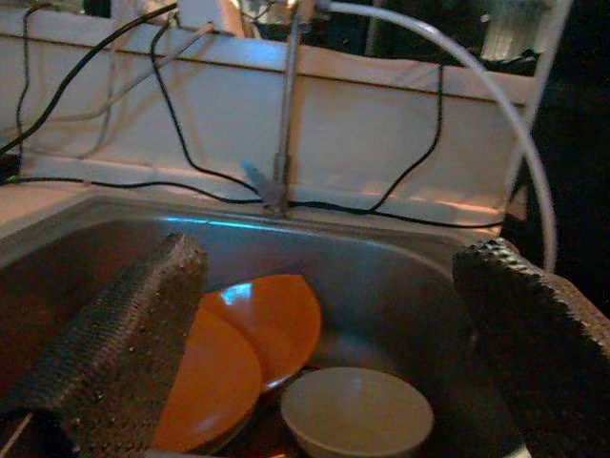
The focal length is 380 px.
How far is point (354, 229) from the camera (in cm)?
56.5
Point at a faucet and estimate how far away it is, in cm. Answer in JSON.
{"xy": [284, 114], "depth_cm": 52.8}
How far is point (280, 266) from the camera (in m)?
0.55
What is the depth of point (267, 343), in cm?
50.8
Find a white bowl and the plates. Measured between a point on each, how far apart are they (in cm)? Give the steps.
White bowl: at (355, 413), depth ≈ 44.3 cm
Plates: at (258, 334), depth ≈ 52.1 cm
Offset across the image ≈ 14.1 cm
Depth offset = 52.1 − 44.3 = 7.8 cm
Distance = √(offset across the image² + depth offset²) = √(14.1² + 7.8²) = 16.1 cm
